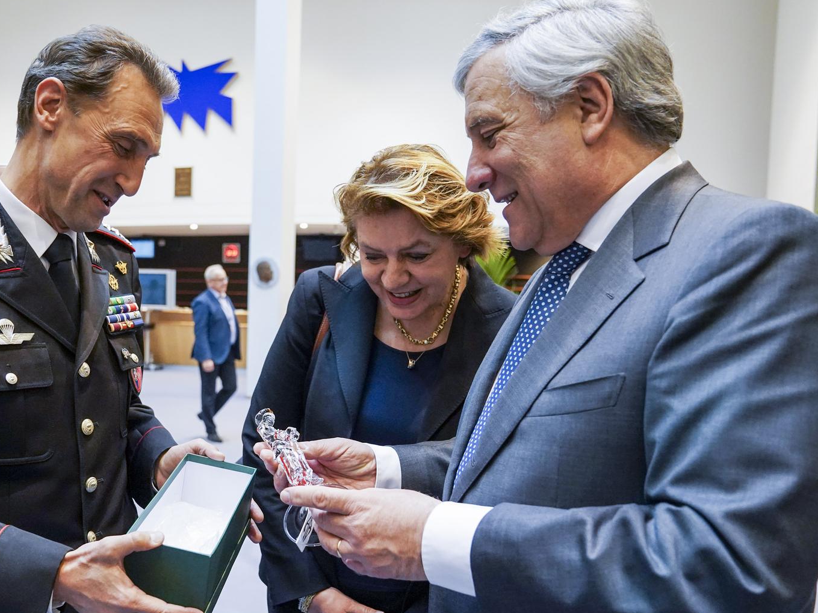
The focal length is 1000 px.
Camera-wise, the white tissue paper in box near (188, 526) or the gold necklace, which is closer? white tissue paper in box
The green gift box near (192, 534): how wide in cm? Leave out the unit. 15
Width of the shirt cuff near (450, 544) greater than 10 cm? no
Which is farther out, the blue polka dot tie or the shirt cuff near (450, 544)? blue polka dot tie
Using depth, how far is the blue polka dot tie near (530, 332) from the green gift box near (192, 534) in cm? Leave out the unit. 58
